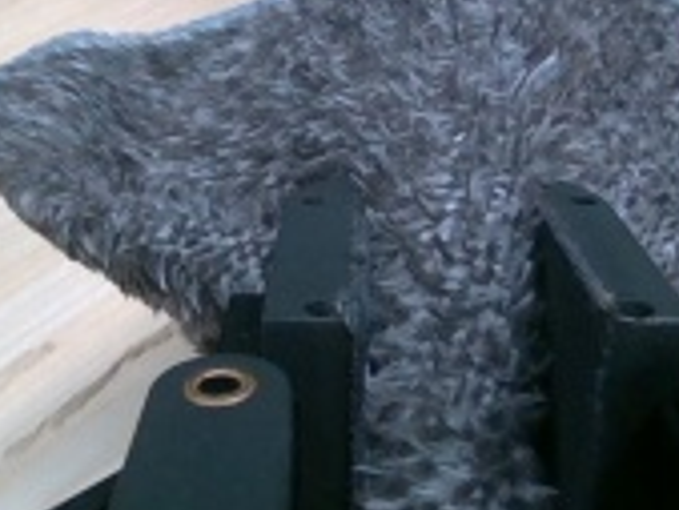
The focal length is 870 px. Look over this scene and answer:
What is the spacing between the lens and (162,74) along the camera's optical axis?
0.15 meters

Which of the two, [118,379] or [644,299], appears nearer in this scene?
[644,299]

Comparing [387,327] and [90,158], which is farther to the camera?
[90,158]

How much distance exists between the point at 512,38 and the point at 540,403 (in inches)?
3.05

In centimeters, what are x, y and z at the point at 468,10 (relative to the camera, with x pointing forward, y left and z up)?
(15.2, -2.3, 4.4)

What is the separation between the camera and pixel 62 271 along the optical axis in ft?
0.99

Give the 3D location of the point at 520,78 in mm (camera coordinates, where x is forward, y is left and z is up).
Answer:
(139, -29, 29)

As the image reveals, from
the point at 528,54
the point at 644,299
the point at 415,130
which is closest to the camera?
the point at 644,299

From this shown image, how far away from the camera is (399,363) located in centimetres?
9.5

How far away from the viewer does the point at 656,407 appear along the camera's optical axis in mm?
75

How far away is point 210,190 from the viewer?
4.90 inches

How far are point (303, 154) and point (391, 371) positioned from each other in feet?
0.14

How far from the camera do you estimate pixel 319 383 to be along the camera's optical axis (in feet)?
0.26

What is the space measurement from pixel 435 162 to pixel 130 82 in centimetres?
6.0

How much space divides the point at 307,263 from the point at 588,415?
30 mm

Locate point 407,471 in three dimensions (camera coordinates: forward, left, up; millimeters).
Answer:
(89, -7, -22)

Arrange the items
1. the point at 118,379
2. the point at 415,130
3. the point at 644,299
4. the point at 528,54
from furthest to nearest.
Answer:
the point at 118,379 > the point at 528,54 > the point at 415,130 > the point at 644,299

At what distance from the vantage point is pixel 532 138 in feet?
0.41

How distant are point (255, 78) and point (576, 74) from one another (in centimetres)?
5.5

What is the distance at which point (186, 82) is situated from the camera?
14.6 centimetres

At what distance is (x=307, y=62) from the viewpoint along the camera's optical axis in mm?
140

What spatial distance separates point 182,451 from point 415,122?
0.239ft
